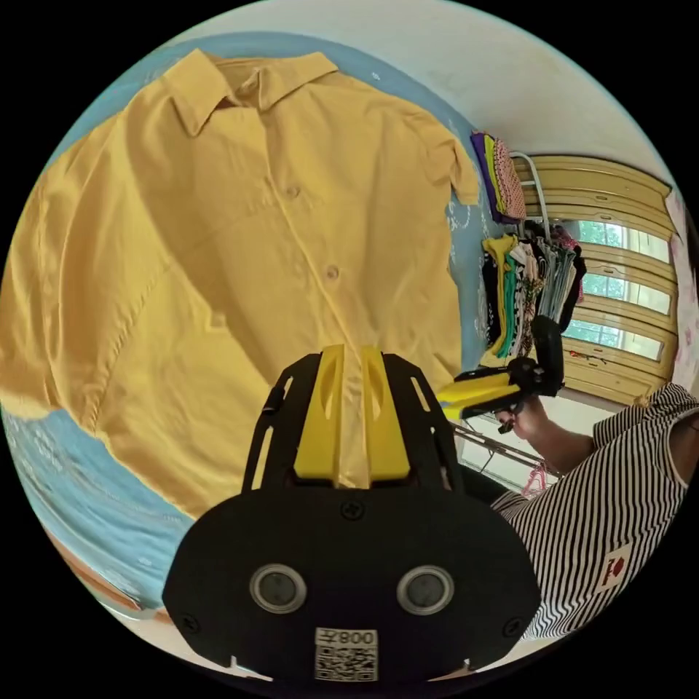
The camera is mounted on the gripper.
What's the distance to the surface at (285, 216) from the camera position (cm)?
Close to 13.4 cm.
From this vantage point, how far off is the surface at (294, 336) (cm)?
Somewhere near 16.5 cm.
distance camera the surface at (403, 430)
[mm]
The depth is 74 mm.
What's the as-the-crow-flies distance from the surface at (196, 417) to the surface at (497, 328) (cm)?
Best guess: 65.8 cm.
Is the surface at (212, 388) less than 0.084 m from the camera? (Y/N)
N
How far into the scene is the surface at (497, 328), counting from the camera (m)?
0.490 m.
